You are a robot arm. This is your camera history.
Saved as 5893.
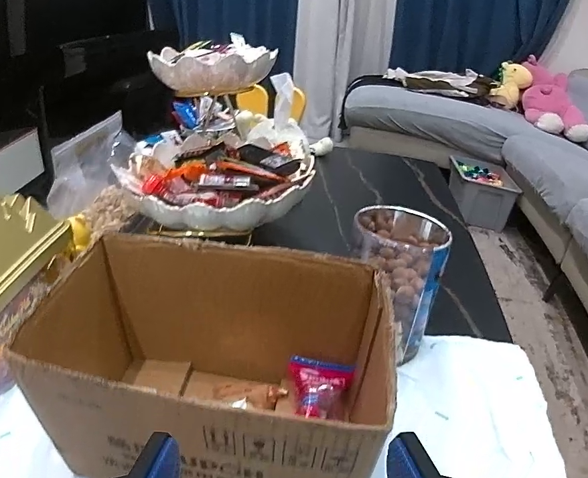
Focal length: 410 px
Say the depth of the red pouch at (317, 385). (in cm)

32.3

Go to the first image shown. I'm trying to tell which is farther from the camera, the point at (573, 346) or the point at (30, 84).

point at (30, 84)

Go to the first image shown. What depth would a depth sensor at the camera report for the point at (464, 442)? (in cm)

32.5

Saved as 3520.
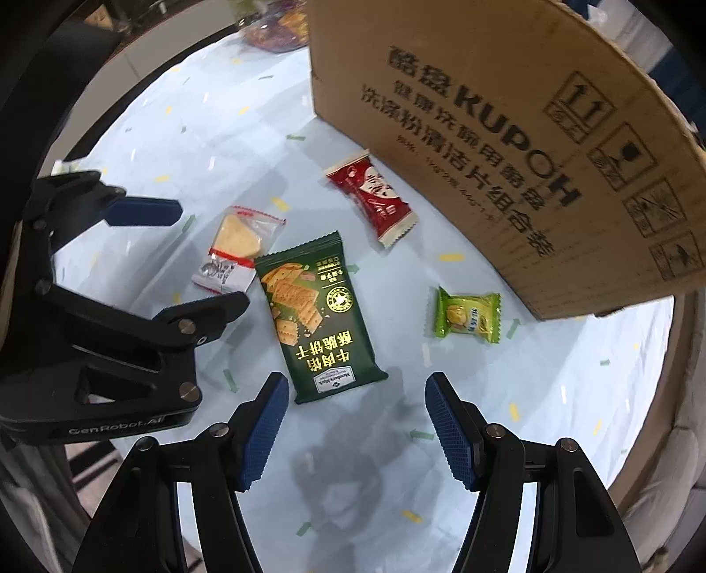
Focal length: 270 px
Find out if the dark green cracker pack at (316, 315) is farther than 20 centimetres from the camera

no

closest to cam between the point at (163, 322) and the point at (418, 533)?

point at (163, 322)

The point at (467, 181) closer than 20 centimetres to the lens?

yes

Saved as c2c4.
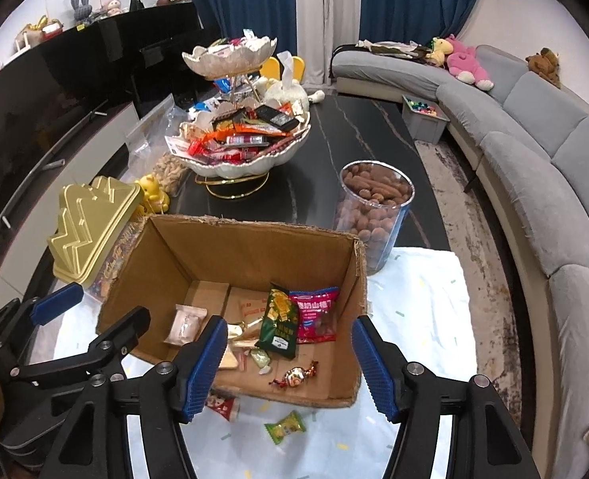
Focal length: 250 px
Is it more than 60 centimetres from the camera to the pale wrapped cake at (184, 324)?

no

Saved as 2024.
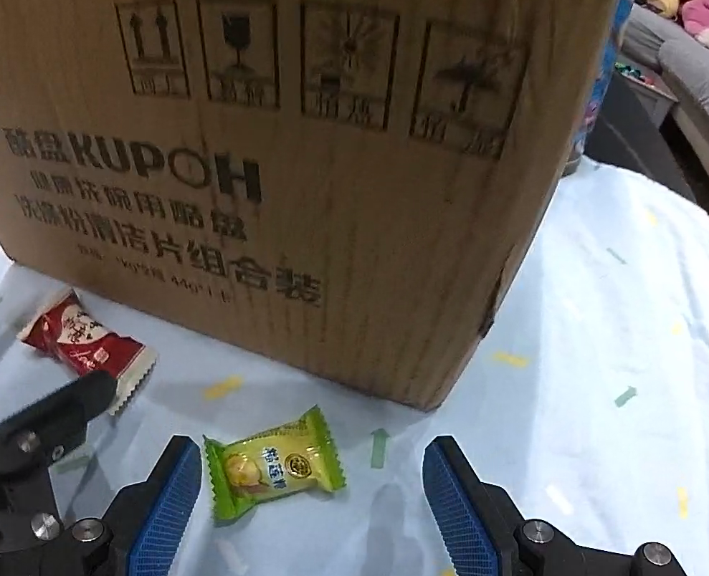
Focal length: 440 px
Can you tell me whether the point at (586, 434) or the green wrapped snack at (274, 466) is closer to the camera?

green wrapped snack at (274, 466)

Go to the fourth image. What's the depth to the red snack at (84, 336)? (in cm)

14.8

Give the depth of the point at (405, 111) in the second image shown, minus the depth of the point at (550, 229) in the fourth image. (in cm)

-12.4

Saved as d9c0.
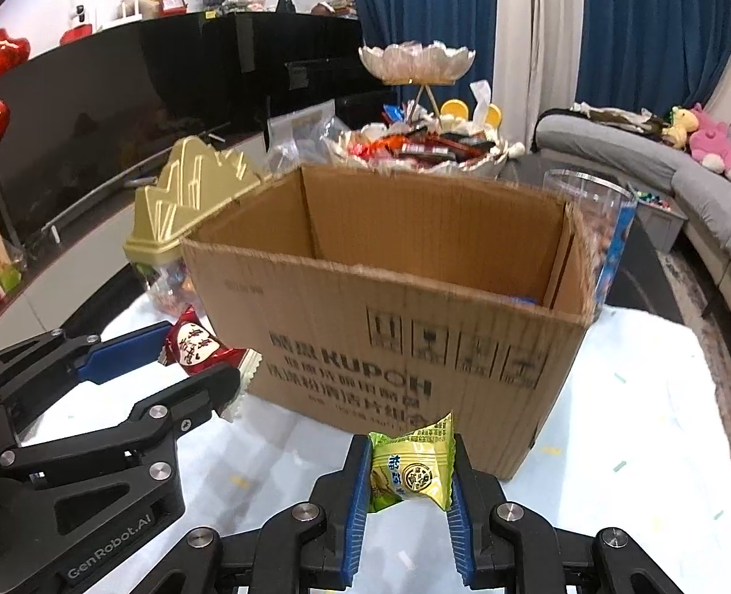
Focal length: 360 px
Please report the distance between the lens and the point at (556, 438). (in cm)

22.5

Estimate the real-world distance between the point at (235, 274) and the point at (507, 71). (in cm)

252.8

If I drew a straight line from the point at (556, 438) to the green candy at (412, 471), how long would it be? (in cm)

19.4

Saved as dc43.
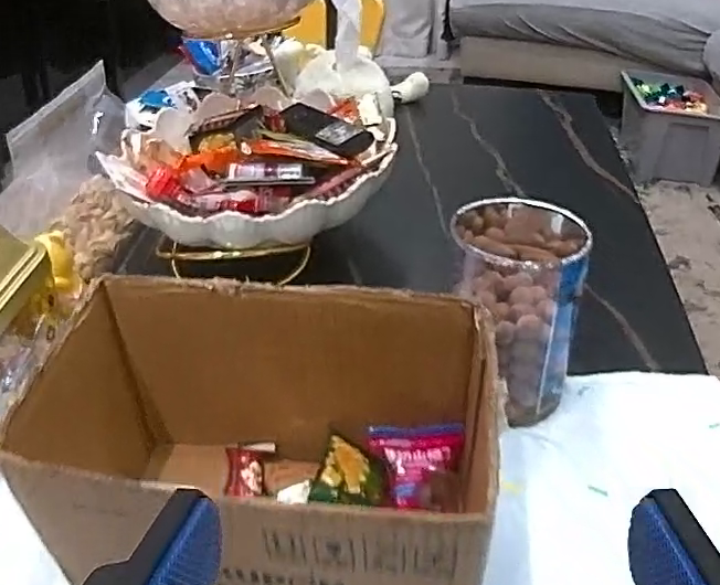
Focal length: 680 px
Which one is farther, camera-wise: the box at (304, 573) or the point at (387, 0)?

point at (387, 0)

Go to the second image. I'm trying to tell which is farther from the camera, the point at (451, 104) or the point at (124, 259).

point at (124, 259)

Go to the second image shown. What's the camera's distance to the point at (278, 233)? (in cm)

16.2

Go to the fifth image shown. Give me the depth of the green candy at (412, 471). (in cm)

9.4

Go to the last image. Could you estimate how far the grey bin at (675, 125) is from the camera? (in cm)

156.5

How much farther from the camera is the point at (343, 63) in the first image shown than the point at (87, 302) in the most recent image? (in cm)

200.6

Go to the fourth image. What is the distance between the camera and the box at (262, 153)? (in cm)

9.2

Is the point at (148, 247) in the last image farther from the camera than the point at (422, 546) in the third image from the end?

yes

